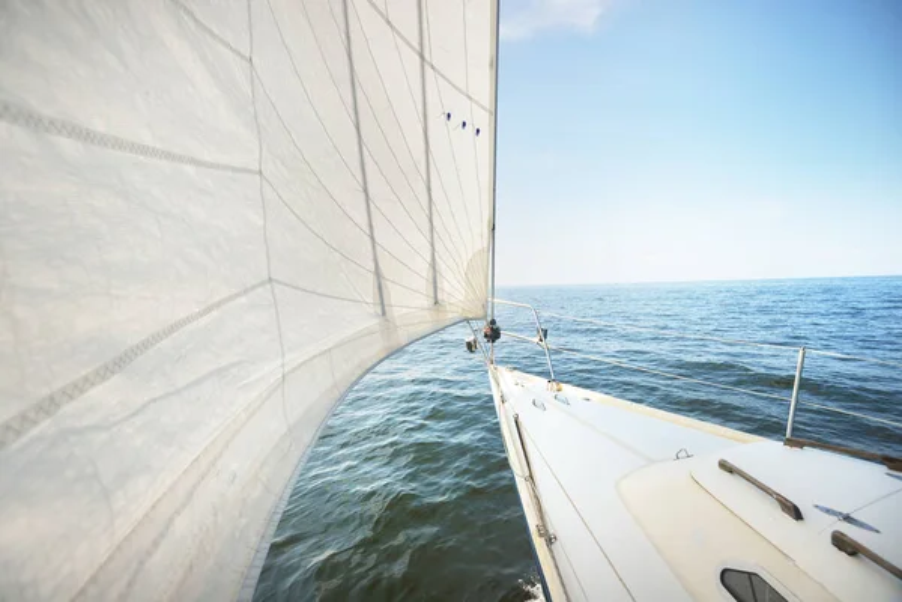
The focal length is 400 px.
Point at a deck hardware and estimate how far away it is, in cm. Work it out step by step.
Location: (796, 392)
Endpoints: (788, 437), (802, 346)
Size in pixels = sqrt((802 - 788)^2 + (437 - 346)^2) = 92 px
True size: about 60.0 cm
Distance from the camera = focal length * true size / size in pixels = 400 * 60.0 / 92 = 260.9 cm
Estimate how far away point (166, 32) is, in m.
1.16
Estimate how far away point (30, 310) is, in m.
0.92
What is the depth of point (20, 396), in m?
0.90
